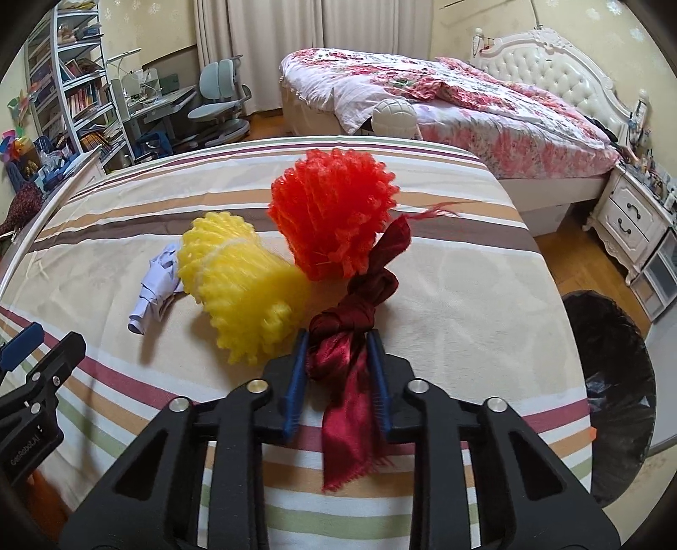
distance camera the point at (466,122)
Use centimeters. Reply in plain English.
Looks like 49.5 centimetres.
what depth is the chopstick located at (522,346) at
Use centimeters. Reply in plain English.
I can't spot any chopstick.
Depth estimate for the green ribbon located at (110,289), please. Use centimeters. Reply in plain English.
I can't find the green ribbon in this picture.
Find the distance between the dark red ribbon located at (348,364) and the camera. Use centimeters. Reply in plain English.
10.2 centimetres or so.
